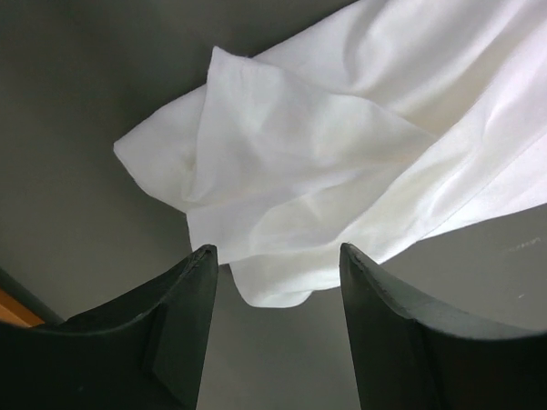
how far apart pixel (x=187, y=159) and pixel (x=465, y=219)
(Unit: inches)
5.3
how far apart pixel (x=352, y=193) and pixel (x=272, y=357)
(Unit: inches)
6.2
how far apart pixel (x=112, y=45) and pixel (x=420, y=26)
(Unit: inches)
5.4
What's the depth to pixel (x=112, y=45) in inches?
6.3
